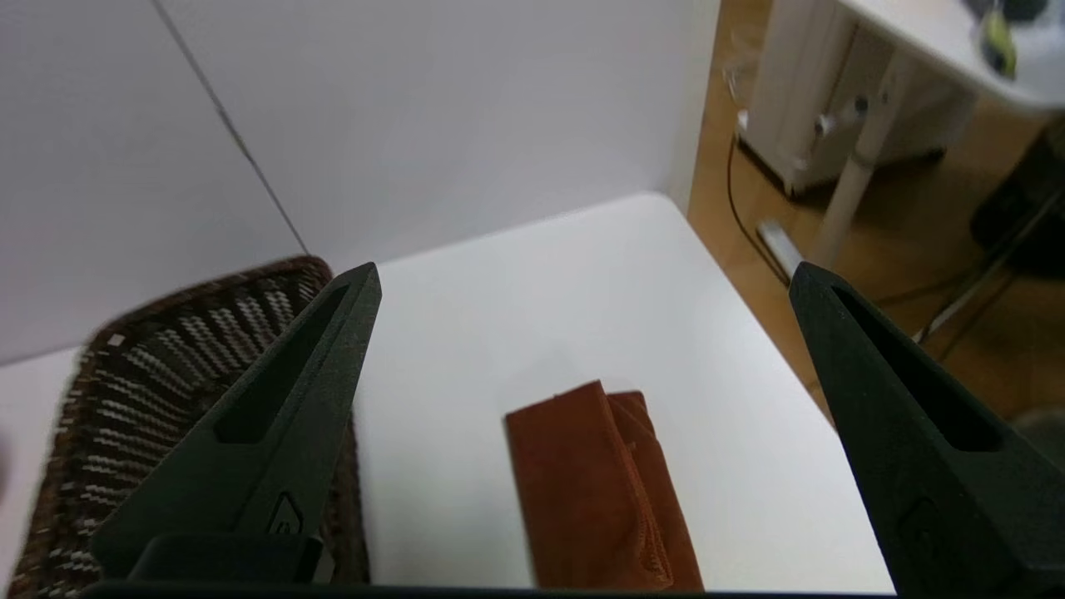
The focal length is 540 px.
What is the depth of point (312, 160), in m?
0.463
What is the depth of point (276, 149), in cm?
44.5
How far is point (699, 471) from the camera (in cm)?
40.7
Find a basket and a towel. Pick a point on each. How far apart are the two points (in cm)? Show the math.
Basket: pixel (126, 391), depth ≈ 44.3 cm
Towel: pixel (595, 491), depth ≈ 38.9 cm
Gap in the image plane ≈ 38.5 cm
Depth gap = 44.3 - 38.9 = 5.4 cm
Straight-line distance = sqrt(gap in the image plane^2 + depth gap^2) = sqrt(38.5^2 + 5.4^2) = 38.9 cm
